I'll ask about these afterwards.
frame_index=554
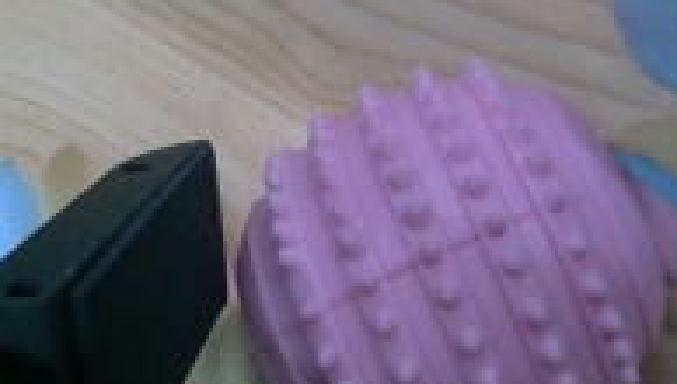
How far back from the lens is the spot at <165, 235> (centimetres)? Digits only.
8.4

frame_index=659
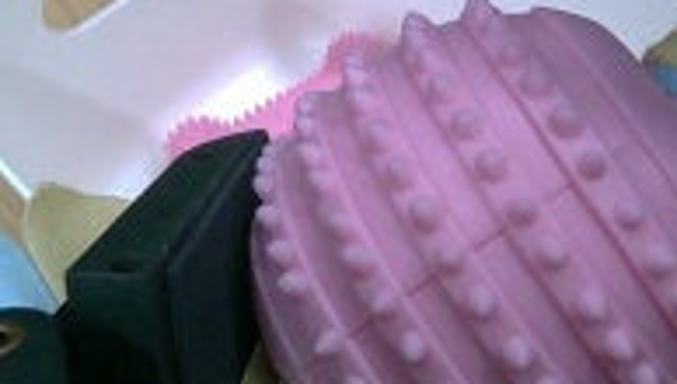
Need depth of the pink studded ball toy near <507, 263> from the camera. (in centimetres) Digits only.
6.6

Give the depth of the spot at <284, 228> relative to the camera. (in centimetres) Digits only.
8.0

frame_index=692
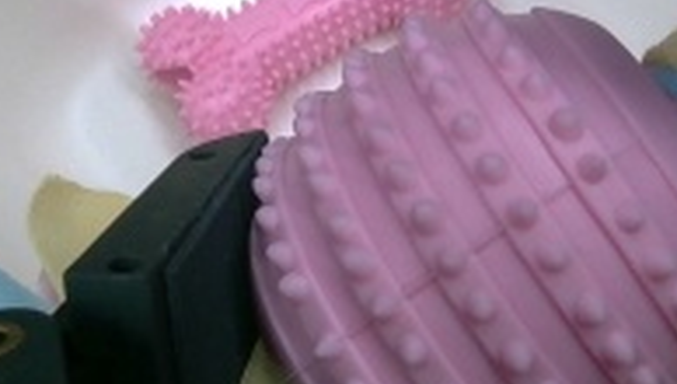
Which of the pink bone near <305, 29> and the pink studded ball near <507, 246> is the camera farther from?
pink bone

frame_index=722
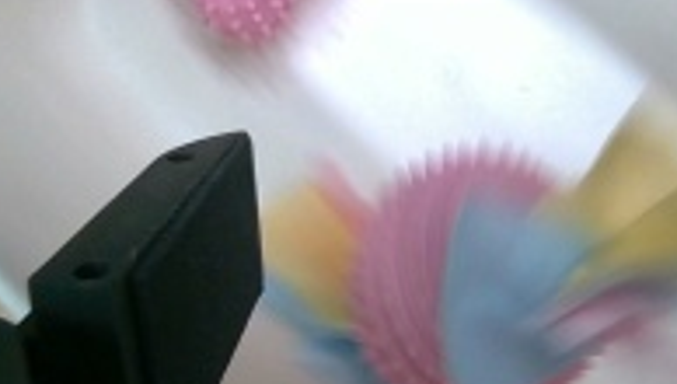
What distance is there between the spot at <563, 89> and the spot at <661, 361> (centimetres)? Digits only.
8.9

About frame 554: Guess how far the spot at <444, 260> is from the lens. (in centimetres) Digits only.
7.3

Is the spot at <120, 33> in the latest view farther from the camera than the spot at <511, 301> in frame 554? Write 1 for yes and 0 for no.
1

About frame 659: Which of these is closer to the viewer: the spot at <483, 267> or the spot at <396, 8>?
spot at <483, 267>

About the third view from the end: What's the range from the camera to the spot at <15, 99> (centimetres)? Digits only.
30.0

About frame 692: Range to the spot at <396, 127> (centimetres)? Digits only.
7.3

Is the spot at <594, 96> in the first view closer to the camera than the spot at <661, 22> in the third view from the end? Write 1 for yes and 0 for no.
1

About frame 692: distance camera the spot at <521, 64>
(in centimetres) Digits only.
6.8

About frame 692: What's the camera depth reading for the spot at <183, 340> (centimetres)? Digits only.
7.1

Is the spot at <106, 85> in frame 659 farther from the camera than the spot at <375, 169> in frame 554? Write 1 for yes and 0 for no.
1

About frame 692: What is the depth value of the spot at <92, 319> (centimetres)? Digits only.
7.0

